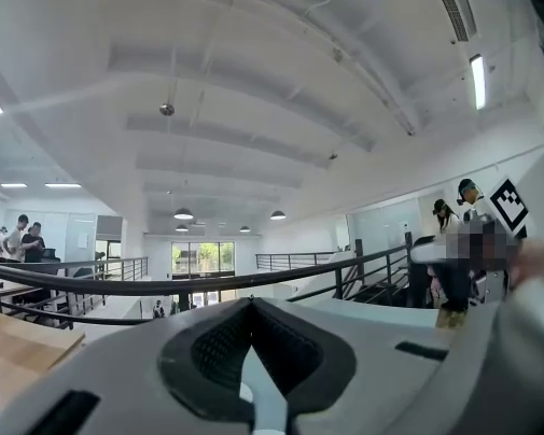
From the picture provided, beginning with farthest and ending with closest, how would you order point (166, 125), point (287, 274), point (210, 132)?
point (210, 132) → point (166, 125) → point (287, 274)

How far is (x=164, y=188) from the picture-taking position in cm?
461.5

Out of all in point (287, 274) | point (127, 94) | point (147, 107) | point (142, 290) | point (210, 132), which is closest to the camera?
point (142, 290)

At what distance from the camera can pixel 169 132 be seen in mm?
2654

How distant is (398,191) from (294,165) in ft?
9.41

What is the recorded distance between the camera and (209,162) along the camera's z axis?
13.503 ft

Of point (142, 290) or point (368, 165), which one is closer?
point (142, 290)

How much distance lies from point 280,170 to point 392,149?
319.8cm

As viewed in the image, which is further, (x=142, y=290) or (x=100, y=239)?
(x=100, y=239)

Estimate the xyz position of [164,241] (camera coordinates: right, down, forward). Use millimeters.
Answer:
(-4359, 1003, 5738)

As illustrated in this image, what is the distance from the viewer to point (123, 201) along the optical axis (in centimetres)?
309.2

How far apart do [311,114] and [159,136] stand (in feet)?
10.33

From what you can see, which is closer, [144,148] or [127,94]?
[127,94]

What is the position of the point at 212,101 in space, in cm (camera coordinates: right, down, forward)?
(-96.4, -202.8, 236.3)

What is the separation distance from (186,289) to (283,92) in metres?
3.05

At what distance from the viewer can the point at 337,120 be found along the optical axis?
3.12 metres

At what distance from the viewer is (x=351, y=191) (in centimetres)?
461.6

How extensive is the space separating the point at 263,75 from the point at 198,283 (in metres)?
2.81

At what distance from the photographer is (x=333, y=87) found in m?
2.30

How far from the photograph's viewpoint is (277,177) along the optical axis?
17.494ft

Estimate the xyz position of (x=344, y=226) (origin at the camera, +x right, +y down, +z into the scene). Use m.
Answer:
(2.619, 0.325, 5.804)

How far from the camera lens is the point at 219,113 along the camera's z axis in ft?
8.75

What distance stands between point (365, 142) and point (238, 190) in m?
4.24
